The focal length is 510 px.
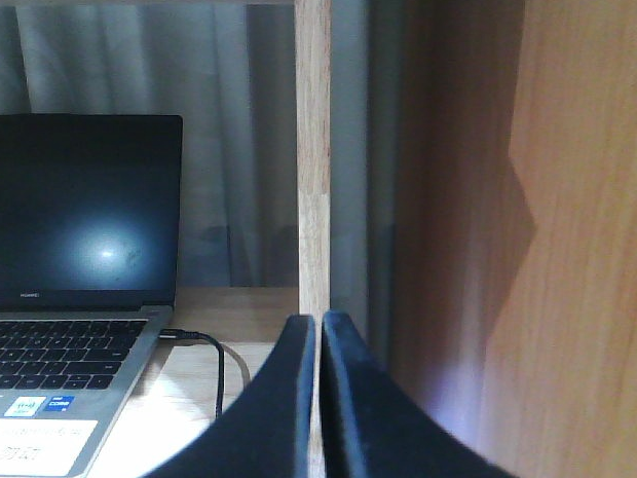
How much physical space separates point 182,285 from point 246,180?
0.17 meters

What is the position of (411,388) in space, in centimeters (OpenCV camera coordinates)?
(10.8, 17.2, 59.2)

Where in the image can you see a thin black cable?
(219, 368)

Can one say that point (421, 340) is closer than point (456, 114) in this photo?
No

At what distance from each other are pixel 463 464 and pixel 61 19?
0.70 metres

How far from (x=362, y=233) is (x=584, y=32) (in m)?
0.45

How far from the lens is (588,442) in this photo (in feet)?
1.00

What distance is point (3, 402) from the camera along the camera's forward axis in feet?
1.30

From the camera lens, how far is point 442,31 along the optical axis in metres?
0.56

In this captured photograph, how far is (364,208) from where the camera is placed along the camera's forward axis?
2.291 feet

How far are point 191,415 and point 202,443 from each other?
1.178 ft

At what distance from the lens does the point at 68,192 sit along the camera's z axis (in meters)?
0.55

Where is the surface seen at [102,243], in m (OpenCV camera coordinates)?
(-0.235, 0.004, 0.552)

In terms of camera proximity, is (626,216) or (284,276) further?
(284,276)

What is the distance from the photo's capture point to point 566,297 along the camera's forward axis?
11.91 inches

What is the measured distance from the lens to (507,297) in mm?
375

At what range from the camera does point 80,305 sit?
1.779 ft

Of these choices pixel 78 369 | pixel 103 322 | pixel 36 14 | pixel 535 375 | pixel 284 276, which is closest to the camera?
pixel 535 375
